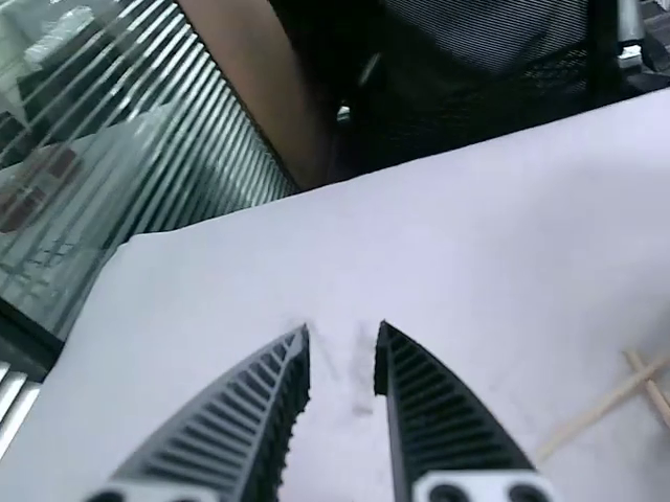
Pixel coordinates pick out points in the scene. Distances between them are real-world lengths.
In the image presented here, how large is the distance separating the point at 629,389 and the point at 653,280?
0.075 meters

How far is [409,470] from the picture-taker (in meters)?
0.087

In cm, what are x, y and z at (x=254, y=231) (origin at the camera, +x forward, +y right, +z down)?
(46.7, -6.9, -1.3)

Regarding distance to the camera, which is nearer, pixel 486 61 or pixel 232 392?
pixel 232 392

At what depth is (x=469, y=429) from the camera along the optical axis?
0.095 metres

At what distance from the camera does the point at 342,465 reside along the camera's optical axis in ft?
0.962

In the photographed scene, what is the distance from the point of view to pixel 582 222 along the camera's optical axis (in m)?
0.339

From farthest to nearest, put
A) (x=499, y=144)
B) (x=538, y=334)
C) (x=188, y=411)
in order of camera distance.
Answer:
(x=499, y=144) → (x=538, y=334) → (x=188, y=411)

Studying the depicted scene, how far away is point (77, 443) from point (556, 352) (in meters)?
0.371

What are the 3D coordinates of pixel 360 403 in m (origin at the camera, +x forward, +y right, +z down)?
(0.314, 0.024, 0.104)

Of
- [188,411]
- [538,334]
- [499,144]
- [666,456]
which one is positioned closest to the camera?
[188,411]

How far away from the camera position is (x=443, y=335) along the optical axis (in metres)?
0.324

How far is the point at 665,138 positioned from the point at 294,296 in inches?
12.24

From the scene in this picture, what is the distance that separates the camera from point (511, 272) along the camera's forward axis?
33.5 cm

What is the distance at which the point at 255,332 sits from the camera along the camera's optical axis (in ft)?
1.255

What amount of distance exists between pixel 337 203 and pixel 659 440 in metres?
0.294

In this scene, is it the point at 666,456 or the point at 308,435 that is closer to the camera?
the point at 666,456

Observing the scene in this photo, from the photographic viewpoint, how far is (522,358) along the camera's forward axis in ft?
0.973

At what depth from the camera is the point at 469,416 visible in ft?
0.323

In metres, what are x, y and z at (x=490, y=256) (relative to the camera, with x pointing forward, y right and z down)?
(0.348, 0.121, 0.008)

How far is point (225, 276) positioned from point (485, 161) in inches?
9.92

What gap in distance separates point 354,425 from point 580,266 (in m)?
0.183

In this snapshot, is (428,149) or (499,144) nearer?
(499,144)
